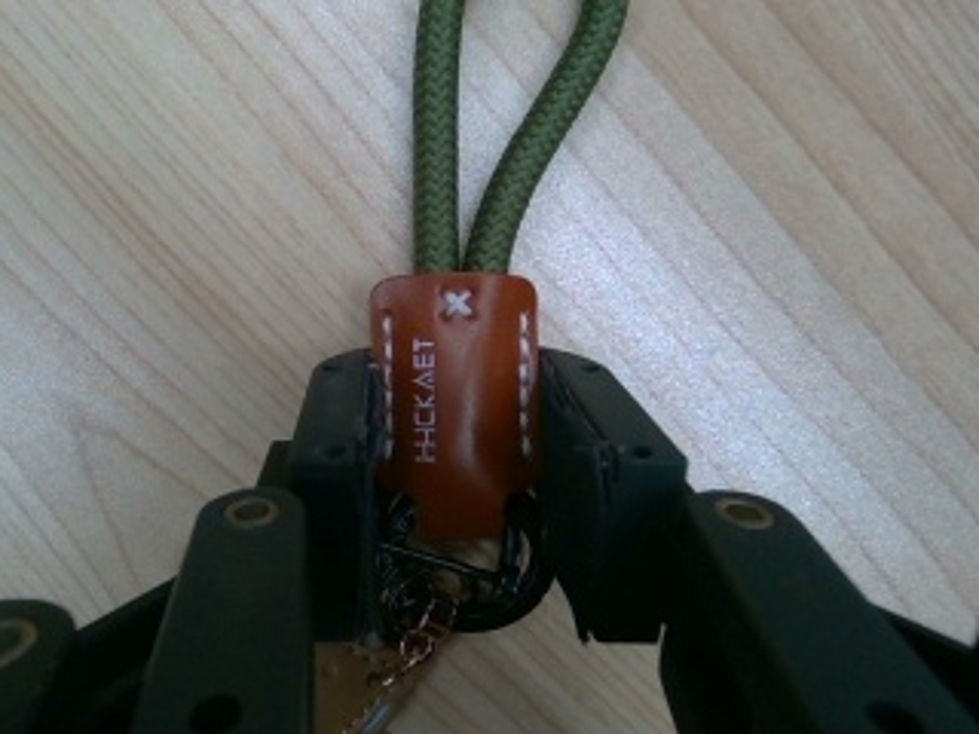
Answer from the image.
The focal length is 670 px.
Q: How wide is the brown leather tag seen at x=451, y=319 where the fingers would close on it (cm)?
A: 1.9 centimetres
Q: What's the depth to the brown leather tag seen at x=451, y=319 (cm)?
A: 8.2 centimetres
